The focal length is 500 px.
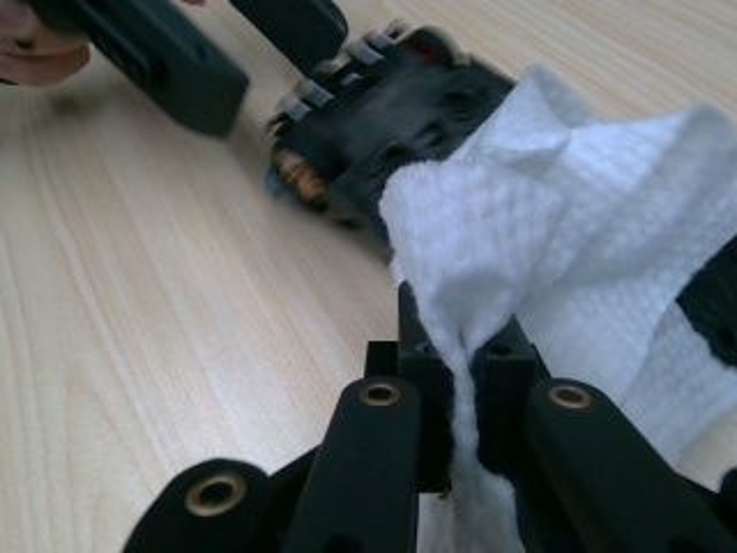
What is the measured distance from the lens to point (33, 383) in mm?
164

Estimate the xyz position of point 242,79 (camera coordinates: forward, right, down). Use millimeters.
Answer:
(122, -30, -48)

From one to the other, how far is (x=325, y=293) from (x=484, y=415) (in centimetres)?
9.3

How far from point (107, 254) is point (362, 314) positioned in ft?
0.332

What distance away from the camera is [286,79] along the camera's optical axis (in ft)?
0.751

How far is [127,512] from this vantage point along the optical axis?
5.39 inches

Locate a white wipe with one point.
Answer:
(565, 231)

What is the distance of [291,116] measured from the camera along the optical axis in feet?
0.509

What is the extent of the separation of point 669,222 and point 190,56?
0.114 m

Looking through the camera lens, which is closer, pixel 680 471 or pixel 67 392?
pixel 680 471

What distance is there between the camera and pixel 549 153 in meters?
0.098

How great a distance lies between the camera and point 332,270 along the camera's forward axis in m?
0.168

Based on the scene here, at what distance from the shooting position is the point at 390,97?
150mm

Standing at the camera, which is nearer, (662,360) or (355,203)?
(662,360)

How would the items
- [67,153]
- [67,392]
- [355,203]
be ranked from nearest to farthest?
[355,203] < [67,392] < [67,153]

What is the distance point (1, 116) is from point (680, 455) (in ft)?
0.998

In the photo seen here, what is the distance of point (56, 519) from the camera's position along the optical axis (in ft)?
0.456

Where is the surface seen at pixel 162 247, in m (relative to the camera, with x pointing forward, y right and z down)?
(0.186, -0.075, -0.010)
